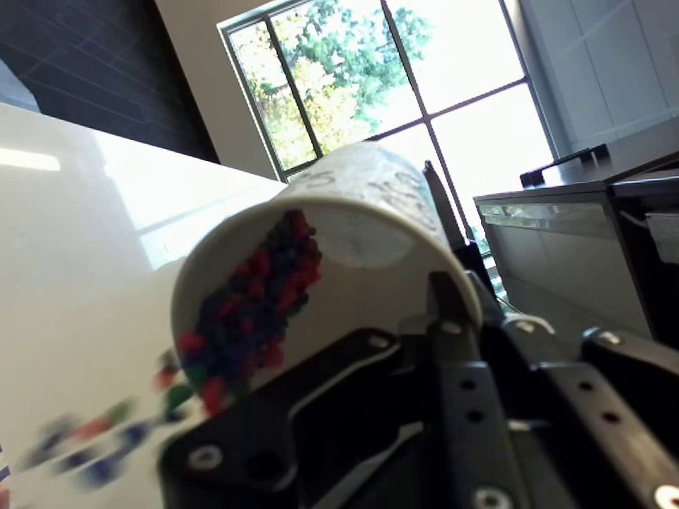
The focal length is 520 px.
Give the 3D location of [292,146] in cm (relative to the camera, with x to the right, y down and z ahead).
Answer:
(-40.1, -92.8, 448.5)

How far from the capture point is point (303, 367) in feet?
0.368

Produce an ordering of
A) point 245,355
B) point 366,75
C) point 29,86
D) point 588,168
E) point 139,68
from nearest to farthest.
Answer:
point 245,355, point 588,168, point 29,86, point 139,68, point 366,75

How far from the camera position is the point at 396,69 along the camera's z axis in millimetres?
4254

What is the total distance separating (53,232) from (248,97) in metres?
4.300

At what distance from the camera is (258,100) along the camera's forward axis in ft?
14.591

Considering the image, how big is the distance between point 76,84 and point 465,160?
284.2cm

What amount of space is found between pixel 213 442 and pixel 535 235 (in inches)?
57.50

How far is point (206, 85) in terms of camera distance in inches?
171.64

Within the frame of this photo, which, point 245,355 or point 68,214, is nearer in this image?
point 245,355

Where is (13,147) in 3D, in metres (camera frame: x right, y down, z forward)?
(-0.223, -0.073, 0.365)

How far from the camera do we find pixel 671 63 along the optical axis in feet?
8.058

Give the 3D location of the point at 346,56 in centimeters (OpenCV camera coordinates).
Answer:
(5.8, -164.1, 429.7)

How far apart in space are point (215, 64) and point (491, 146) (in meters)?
2.368

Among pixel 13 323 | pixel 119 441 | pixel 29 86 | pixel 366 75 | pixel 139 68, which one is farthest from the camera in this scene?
pixel 366 75

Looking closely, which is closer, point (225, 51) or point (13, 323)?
point (13, 323)

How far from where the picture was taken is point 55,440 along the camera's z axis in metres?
0.299

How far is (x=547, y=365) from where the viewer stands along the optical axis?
0.338 ft

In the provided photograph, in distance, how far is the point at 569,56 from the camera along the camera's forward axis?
3.431 meters

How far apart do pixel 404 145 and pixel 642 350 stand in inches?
170.41

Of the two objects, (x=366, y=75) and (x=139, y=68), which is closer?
(x=139, y=68)

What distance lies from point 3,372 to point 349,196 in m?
0.246

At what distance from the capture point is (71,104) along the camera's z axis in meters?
2.604
